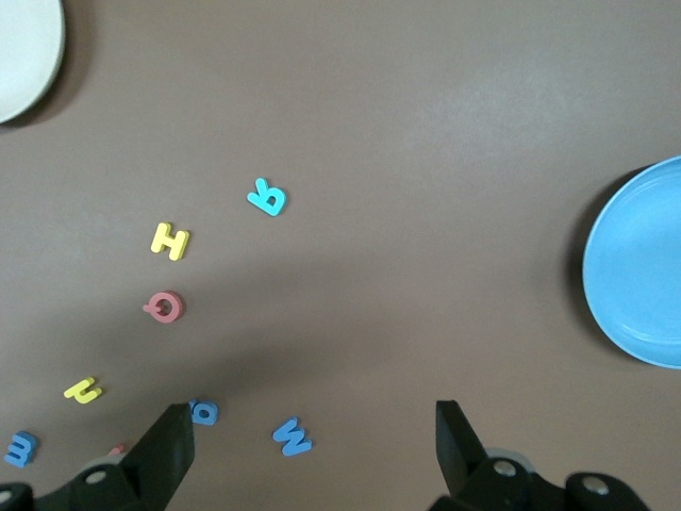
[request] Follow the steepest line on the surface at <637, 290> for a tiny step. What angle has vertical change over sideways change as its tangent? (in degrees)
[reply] 2°
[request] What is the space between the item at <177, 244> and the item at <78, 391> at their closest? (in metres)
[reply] 0.164 m
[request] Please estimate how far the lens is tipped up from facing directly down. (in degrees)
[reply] 9°
